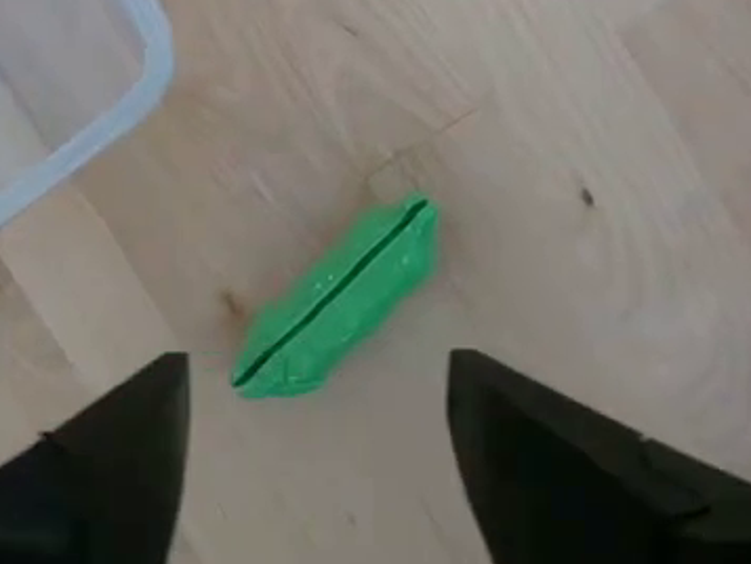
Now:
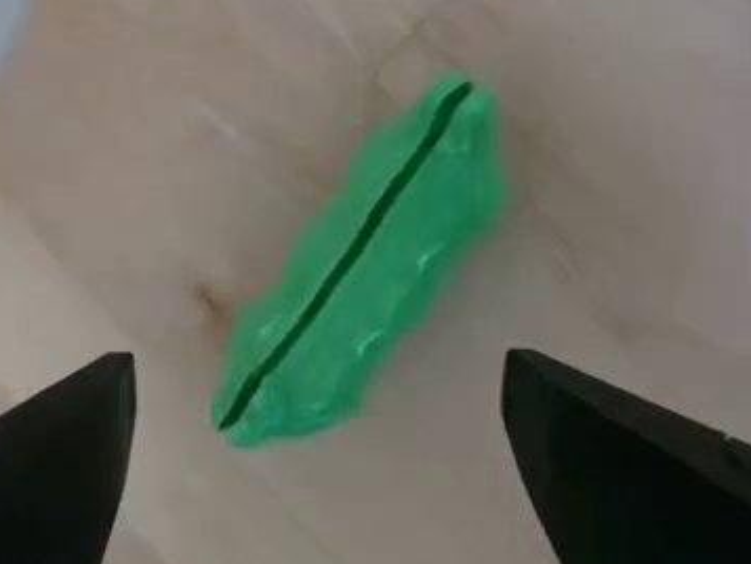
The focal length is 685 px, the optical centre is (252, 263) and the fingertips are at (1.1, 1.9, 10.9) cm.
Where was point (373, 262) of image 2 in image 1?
[354, 292]
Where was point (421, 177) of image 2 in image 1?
[392, 247]
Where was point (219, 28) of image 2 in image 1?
[275, 131]
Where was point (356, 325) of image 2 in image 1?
[335, 330]
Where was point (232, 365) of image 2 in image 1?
[248, 345]
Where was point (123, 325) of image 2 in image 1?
[165, 311]
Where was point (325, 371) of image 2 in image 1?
[311, 356]
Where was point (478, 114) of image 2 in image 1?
[429, 218]
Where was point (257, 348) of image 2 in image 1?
[269, 336]
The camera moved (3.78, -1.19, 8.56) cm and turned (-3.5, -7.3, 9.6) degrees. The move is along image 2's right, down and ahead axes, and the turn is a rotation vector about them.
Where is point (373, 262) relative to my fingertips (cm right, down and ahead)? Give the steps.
Match in image 1: (354, 292)
Lens distortion: small
Without the rotation = (354, 292) rotated by (3.5, 7.3, -9.6) degrees = (445, 225)
Disparity in x = 445 − 373 = 72 px
Pixels from centre = 445 − 252 = 193 px
Depth = (focal length × move right − pixels from centre × move ahead) ÷ disparity = (685 × 3.78 − 193 × 8.56) ÷ 72 = (2589.3 − 1652.08) ÷ 72 = 937.22 ÷ 72 = 13.0 cm
Right of the camera = (x − centre x) × depth ÷ focal length = (373 − 252) × 13.0 ÷ 685 = 2.3 cm
Down from the camera = (y − centre y) × depth ÷ focal length = (262 − 263) × 13.0 ÷ 685 = 0.0 cm
Offset = (right, down, depth) − fingertips = (2.3, 0.0, 13.0) − (1.1, 1.9, 10.9) = (1.2, -1.9, 2.1) cm
Would the fingertips close on that exact spot? no
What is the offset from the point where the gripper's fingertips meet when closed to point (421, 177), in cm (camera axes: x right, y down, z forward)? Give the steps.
Match in image 1: (392, 247)
Lens distortion: small
Without the rotation = (392, 247) rotated by (3.5, 7.3, -9.6) degrees = (478, 172)
Disparity in x = 478 − 421 = 57 px
Pixels from centre = 478 − 252 = 226 px
Depth = (focal length × move right − pixels from centre × move ahead) ÷ disparity = (685 × 3.78 − 226 × 8.56) ÷ 57 = (2589.3 − 1934.56) ÷ 57 = 654.74 ÷ 57 = 11.5 cm
Right of the camera = (x − centre x) × depth ÷ focal length = (421 − 252) × 11.5 ÷ 685 = 2.8 cm
Down from the camera = (y − centre y) × depth ÷ focal length = (177 − 263) × 11.5 ÷ 685 = -1.4 cm
Offset = (right, down, depth) − fingertips = (2.8, -1.4, 11.5) − (1.1, 1.9, 10.9) = (1.7, -3.3, 0.6) cm
Would the fingertips close on that exact spot? no
